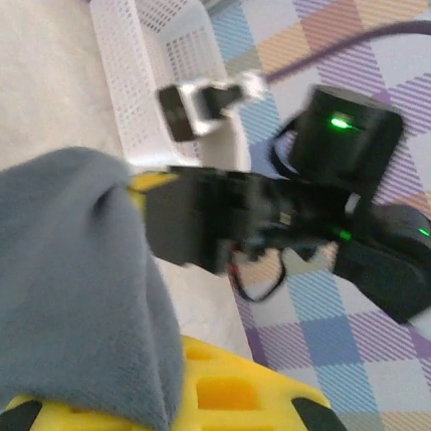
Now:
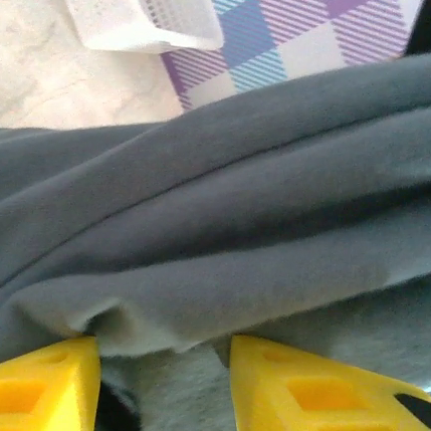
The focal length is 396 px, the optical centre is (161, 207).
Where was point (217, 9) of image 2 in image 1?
[250, 139]
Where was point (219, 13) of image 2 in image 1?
[252, 143]
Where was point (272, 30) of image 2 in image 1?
hidden
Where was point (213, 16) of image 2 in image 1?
[243, 146]
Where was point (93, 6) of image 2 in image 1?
[137, 133]
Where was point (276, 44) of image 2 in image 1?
hidden
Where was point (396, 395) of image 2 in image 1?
on the gripper
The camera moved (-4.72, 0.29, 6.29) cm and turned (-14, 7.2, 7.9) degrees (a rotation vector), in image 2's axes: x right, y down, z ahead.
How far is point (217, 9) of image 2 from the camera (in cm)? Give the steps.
Match in image 1: (250, 139)
Lens distortion: small
Without the rotation = (250, 139) rotated by (14, -7.2, -7.9) degrees = (186, 26)
Shift in x = 186 − 217 = -31 px
Pixels from centre = 186 − 161 = 25 px
Depth = (focal length × move right − pixels from centre × move ahead) / shift = (396 × (-4.72) − 25 × 6.29) / (-31) = (-1869.12 − 157.25) / (-31) = -2026.37 / (-31) = 65.4 cm
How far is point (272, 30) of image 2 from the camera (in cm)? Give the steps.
Match in image 1: hidden, so can't triangulate
Depth by eye ≈ 63.8 cm
